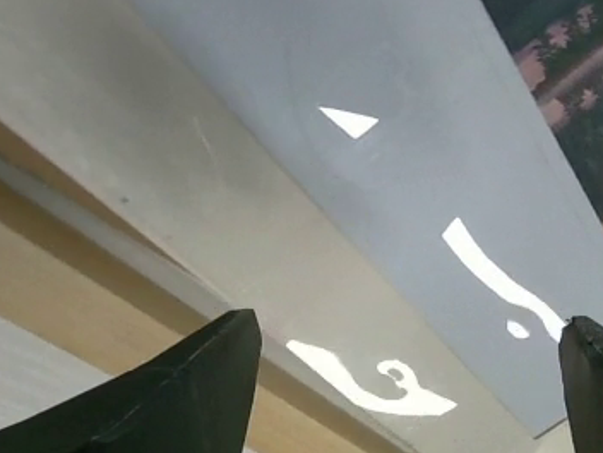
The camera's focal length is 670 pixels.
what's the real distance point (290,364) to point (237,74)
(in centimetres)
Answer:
9.7 cm
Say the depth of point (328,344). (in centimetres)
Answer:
21.4 cm
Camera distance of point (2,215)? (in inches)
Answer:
6.2 in
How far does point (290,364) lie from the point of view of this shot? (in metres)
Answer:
0.215 m
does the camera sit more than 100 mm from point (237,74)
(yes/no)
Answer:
yes
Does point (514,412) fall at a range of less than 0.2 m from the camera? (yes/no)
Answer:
no
